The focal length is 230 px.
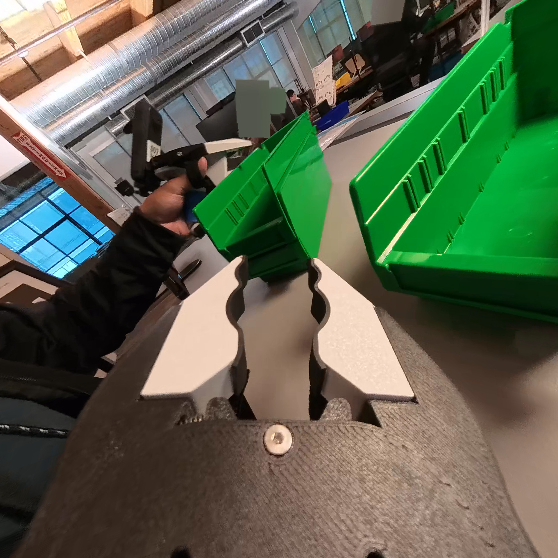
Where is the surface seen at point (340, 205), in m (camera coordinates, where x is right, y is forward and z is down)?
(0.097, 0.368, -0.116)

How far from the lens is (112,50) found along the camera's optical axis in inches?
137.01

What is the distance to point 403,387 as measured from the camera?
0.215 feet

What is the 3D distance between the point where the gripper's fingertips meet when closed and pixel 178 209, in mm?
283

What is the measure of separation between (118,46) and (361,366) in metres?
5.47

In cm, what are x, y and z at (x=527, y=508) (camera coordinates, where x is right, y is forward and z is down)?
(9.4, 8.8, 8.6)

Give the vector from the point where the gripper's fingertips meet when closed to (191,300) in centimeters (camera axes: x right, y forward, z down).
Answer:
(-3.4, -5.8, 2.4)

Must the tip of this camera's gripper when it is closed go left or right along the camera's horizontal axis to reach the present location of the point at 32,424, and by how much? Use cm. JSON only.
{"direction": "left", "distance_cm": 20.1}

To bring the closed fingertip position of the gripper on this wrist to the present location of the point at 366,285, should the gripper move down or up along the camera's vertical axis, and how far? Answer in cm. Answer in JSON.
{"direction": "down", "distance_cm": 2.0}

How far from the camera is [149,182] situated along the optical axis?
37.0cm

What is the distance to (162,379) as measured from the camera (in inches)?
2.59

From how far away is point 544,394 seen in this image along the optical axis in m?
0.11

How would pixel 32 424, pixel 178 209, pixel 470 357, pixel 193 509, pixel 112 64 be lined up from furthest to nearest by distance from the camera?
pixel 112 64, pixel 178 209, pixel 32 424, pixel 470 357, pixel 193 509

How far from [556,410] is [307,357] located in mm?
135

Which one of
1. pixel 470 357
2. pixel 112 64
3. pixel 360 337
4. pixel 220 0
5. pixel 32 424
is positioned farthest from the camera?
pixel 220 0

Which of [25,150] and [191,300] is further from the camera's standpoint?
[25,150]

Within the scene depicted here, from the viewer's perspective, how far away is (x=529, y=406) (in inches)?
4.19

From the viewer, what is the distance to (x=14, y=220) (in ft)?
15.86

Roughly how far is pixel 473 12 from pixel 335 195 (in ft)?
14.99

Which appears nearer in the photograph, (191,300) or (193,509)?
(193,509)

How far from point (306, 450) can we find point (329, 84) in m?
3.40

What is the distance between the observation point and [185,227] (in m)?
0.39

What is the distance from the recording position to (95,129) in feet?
16.32

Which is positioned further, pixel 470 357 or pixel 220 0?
pixel 220 0

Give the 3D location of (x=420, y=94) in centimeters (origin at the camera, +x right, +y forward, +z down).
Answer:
(33.4, 55.4, -43.6)

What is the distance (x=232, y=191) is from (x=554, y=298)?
309 mm

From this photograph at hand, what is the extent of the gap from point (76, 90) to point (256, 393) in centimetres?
525.7
